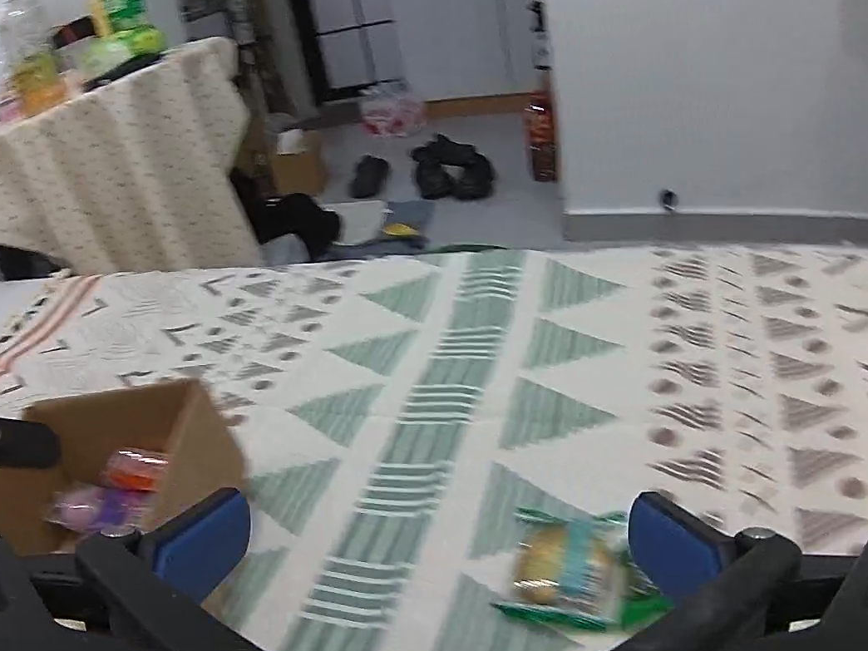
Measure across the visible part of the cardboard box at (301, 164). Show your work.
Real span ≈ 18.8 cm
Endpoints: (271, 169), (323, 161)
Span in the image = √((323 - 271)² + (169 - 161)²) = 53 px
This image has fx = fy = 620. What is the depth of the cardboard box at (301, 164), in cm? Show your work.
Distance from the camera = focal length × real span / span in the image = 620 × 18.8 / 53 = 219.9 cm
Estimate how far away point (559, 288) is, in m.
0.552
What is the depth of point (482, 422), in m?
0.431
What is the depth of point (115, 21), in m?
0.914
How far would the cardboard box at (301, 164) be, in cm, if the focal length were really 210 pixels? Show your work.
Distance from the camera = focal length × real span / span in the image = 210 × 18.8 / 53 = 74.5 cm
